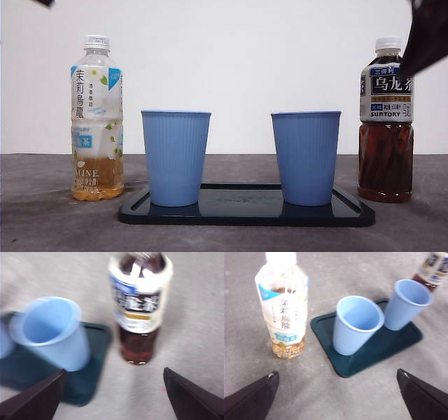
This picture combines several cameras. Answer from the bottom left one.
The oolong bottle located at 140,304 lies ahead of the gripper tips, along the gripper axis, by 4.8 centimetres.
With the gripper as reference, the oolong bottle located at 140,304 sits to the right.
